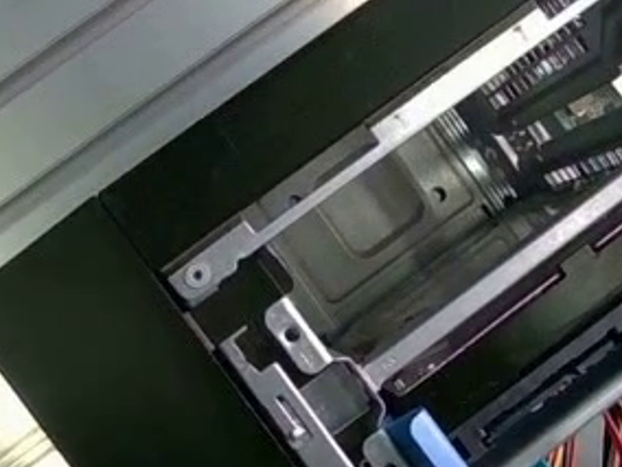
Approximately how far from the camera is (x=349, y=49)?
0.175 m

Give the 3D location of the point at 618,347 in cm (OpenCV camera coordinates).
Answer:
(7.1, 2.6, 20.2)

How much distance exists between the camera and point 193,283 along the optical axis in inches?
6.90

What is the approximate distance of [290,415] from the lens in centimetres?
17.5

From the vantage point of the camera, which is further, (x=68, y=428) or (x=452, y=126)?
(x=452, y=126)

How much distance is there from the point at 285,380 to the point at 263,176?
1.63 inches

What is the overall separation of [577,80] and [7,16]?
0.220 m

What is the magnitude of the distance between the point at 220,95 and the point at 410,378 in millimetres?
191

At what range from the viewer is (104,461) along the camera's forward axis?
0.166m

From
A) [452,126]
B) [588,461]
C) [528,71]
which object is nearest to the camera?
[528,71]

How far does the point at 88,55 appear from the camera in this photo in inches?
13.68

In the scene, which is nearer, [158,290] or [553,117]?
[158,290]

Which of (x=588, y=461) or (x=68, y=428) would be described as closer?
(x=68, y=428)

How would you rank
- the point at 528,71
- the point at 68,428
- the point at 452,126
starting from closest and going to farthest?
1. the point at 68,428
2. the point at 528,71
3. the point at 452,126

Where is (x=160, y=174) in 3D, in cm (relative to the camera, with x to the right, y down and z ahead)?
(-2.9, -1.1, 16.9)

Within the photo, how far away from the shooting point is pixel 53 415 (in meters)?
0.166

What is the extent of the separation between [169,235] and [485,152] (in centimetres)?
21.3

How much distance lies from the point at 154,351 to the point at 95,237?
0.082 feet

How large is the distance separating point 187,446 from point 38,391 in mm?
31

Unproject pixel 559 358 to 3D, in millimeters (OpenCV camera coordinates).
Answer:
(56, 28, 198)

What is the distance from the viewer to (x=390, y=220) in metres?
0.352

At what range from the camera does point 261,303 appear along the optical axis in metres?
0.176

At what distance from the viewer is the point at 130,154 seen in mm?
347
